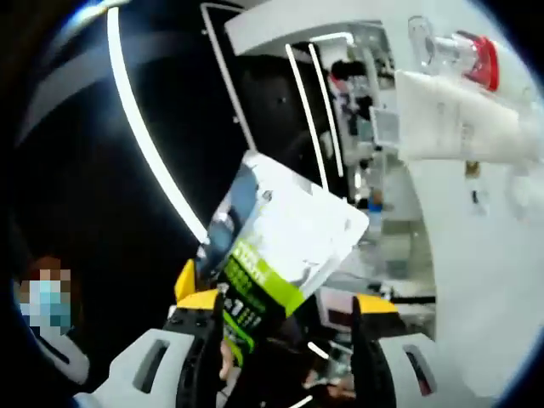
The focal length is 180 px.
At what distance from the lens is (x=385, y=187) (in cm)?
224.6

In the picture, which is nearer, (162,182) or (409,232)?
(162,182)

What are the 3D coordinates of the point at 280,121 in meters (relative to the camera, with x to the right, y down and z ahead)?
(-0.051, -1.936, 3.459)

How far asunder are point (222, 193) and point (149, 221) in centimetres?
109.5

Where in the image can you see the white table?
[484, 280]

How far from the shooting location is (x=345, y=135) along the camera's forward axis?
4486mm

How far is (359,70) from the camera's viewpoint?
105.85 inches

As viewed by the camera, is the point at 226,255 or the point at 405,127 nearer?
the point at 226,255

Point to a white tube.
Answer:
(462, 122)

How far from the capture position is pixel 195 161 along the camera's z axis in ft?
6.434

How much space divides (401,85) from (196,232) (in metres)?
2.010

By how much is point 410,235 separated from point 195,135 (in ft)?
13.201

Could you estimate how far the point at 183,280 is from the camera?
16.0cm

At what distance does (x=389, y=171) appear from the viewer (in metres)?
2.099

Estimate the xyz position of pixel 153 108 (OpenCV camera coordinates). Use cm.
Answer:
(-139.4, -112.2, 131.0)

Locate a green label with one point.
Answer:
(267,281)

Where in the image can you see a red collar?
[486, 65]

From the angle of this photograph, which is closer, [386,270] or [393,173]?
[393,173]

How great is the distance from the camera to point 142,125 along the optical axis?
1.035 metres

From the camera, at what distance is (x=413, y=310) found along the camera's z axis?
126.4cm

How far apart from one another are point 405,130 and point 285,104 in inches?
139.86
